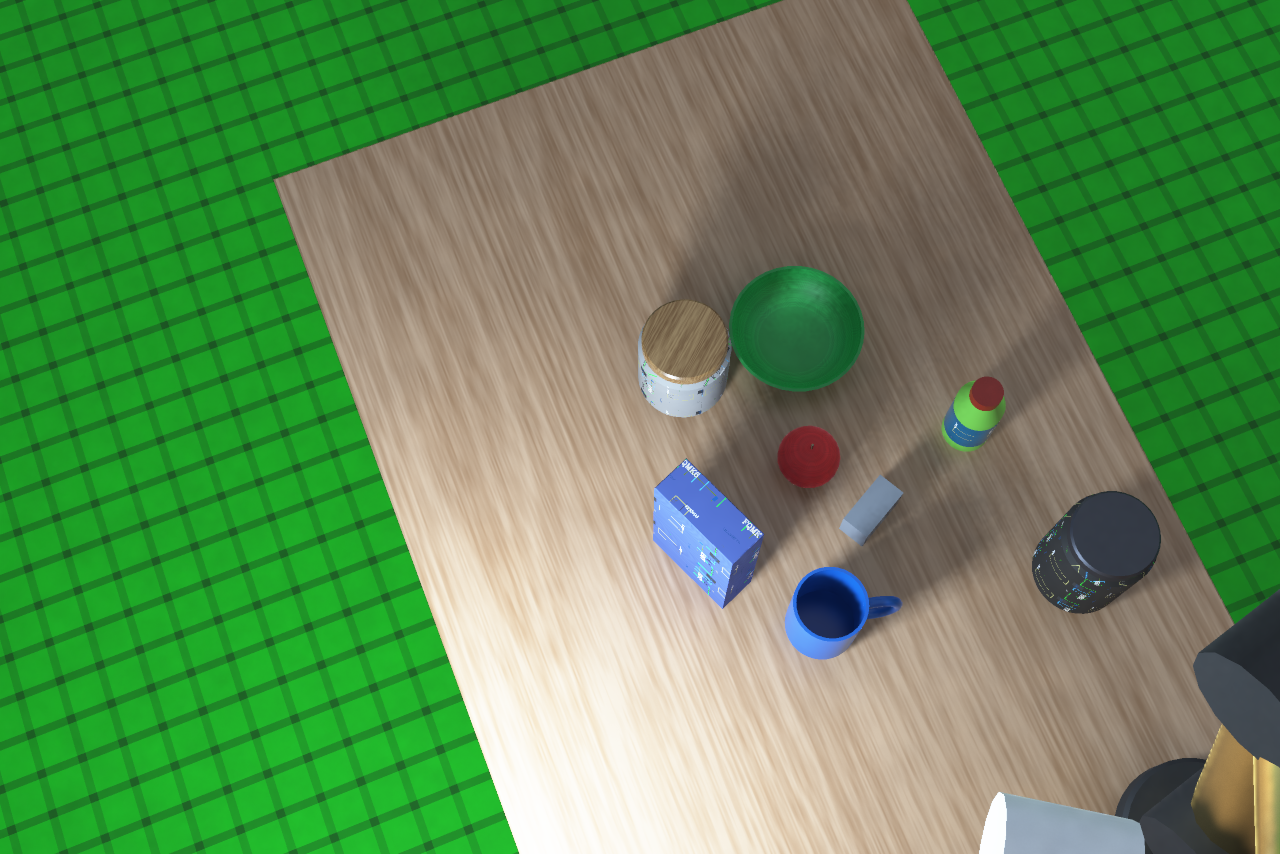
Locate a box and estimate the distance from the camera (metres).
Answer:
(705, 533), 1.380 metres

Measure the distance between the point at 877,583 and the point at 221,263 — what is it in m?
1.331

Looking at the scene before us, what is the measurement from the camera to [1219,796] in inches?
48.60

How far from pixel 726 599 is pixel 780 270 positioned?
13.53 inches

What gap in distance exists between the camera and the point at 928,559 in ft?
5.119

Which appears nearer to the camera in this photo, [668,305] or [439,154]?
[668,305]

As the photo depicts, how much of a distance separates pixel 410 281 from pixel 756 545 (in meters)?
0.495

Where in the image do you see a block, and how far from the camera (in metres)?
[871,510], 1.537 metres

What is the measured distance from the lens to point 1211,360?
7.930 ft

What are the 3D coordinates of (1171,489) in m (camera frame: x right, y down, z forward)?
(0.780, 0.092, 2.353)

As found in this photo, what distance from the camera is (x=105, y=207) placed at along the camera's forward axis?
8.208 feet

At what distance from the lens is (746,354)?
1609 millimetres

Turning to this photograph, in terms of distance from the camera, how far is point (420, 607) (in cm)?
230.0

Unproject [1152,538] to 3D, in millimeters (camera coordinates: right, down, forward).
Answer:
(454, 99, 1422)

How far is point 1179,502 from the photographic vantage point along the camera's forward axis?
234.7 centimetres

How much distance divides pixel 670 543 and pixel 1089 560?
0.380 metres

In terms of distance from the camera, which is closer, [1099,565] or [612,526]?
[1099,565]

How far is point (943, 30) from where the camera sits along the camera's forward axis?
259.9 centimetres

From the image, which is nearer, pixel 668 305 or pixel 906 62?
pixel 668 305
